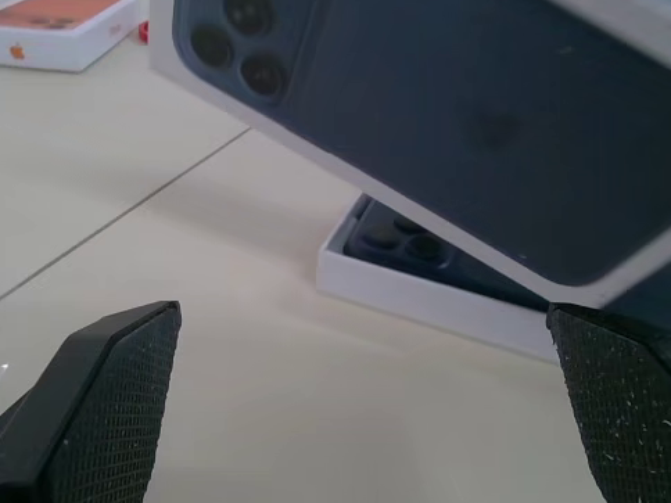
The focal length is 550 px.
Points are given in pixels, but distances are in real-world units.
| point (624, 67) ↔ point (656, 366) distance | 0.070 meters |
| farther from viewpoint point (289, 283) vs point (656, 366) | point (289, 283) |
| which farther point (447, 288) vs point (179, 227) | point (179, 227) |
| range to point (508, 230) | 0.144 meters |
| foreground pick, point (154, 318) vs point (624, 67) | point (154, 318) |
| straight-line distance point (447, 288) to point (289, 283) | 0.068 meters |
